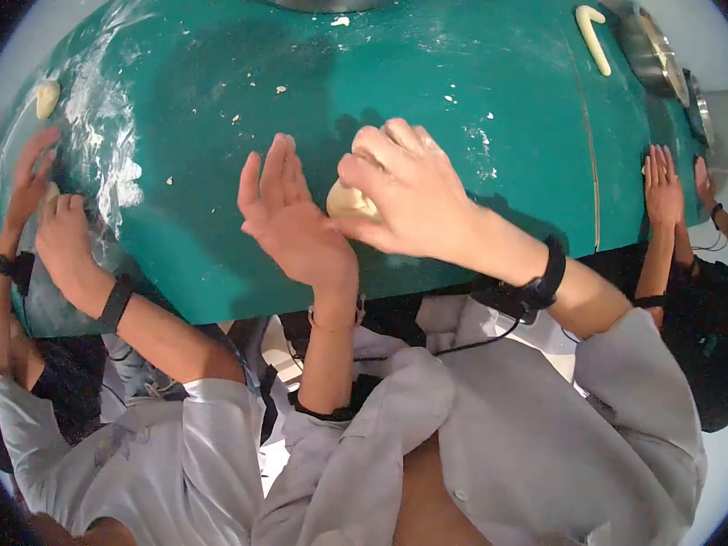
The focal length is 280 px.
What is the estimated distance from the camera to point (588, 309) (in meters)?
0.214

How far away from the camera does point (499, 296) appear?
10.59 inches

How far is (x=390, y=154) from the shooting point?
199mm

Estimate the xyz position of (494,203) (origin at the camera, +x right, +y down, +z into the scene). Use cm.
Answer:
(15.8, -8.4, 30.8)

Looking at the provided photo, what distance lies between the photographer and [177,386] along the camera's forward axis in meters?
0.287

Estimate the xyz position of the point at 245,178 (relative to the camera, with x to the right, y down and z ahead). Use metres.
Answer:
(-0.094, -0.074, 0.199)

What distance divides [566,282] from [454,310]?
25.5cm

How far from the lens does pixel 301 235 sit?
0.715ft

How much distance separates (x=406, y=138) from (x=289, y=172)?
0.109 m

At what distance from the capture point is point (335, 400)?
0.290m

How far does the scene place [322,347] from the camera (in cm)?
26.8

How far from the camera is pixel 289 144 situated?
0.744 ft

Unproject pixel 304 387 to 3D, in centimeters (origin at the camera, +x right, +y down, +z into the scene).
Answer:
(-6.7, 12.8, 29.0)

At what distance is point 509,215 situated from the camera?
312 millimetres
